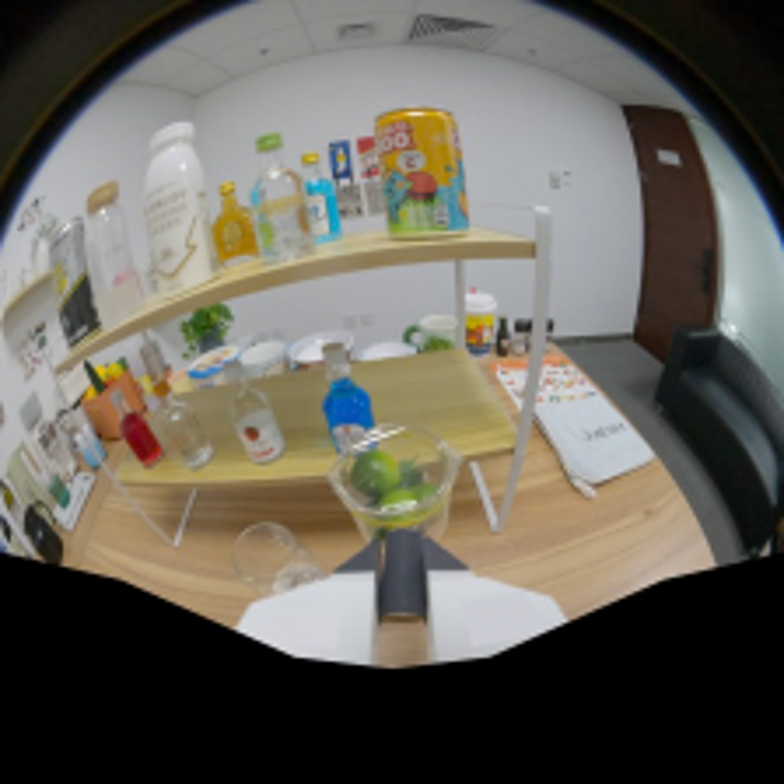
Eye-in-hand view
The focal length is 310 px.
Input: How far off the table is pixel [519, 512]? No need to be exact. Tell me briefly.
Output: Its height is 0 centimetres.
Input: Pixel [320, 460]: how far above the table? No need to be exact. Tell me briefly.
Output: It's 16 centimetres up.
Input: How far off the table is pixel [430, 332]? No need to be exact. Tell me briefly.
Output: It's 8 centimetres up.
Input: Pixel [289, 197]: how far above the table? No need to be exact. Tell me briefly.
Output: Its height is 37 centimetres.
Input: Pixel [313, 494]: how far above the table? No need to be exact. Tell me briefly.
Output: Its height is 0 centimetres.
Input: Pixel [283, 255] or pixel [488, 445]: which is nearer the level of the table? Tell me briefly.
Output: Pixel [488, 445] is lower.
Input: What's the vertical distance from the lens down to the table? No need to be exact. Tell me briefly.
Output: The camera is at 35 centimetres.
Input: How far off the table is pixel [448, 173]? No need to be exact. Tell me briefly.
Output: It's 37 centimetres up.
